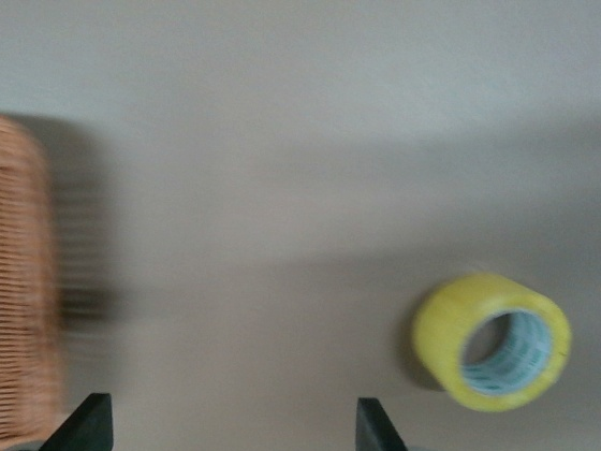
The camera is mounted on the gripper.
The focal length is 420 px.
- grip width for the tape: 10.3 cm.
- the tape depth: 35.0 cm.
